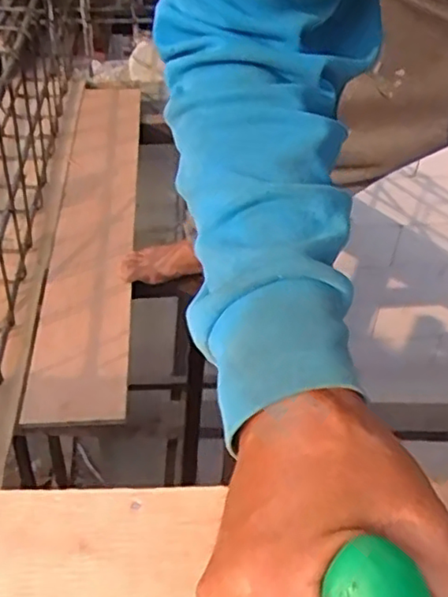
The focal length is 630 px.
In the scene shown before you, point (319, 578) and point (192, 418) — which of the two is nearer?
point (319, 578)

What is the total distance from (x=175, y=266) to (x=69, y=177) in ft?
1.324

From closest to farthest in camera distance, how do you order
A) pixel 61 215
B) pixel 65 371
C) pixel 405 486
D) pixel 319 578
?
pixel 319 578 → pixel 405 486 → pixel 65 371 → pixel 61 215

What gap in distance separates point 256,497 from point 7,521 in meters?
0.197

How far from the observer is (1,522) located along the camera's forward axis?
350 millimetres

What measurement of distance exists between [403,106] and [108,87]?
1.272 m

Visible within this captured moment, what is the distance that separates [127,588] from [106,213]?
40.55 inches

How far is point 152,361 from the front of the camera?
2.261 m

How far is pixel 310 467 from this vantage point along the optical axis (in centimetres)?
21.1

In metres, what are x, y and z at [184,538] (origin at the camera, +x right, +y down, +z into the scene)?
(-0.022, 0.129, 0.350)

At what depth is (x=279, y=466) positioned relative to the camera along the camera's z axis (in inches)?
8.57

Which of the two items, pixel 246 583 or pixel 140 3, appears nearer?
pixel 246 583

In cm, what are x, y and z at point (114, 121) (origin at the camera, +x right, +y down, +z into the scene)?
(-27.8, -45.0, 156.2)

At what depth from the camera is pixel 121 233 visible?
1238 millimetres

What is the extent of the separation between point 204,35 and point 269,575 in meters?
0.262

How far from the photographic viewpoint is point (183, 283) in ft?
4.045

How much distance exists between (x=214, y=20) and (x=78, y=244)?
3.084 ft

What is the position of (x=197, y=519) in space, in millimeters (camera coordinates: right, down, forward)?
(-15, 121, 357)

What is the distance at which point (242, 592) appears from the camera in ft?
0.611

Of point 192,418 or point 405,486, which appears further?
point 192,418

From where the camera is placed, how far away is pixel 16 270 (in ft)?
3.834

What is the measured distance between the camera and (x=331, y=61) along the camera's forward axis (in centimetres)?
33.8

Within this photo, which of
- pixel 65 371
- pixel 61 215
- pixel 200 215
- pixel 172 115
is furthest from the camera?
pixel 61 215
